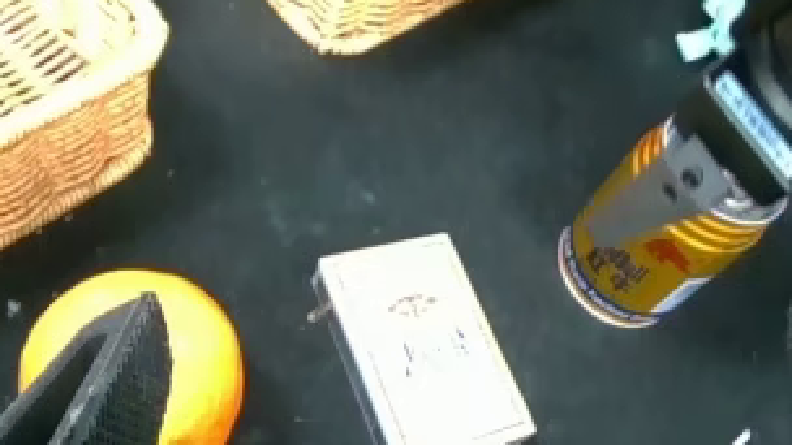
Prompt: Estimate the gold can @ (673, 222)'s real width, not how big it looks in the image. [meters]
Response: Around 0.060 meters across.

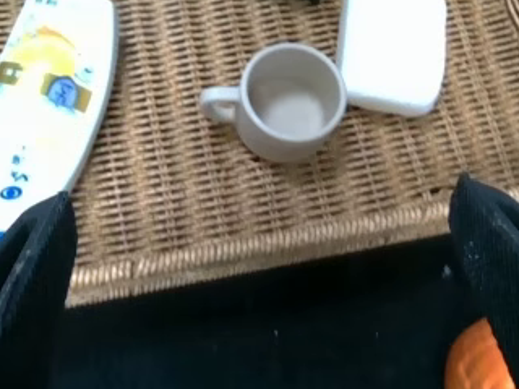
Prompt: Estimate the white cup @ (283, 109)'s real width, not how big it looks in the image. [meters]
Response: Around 0.056 meters across.

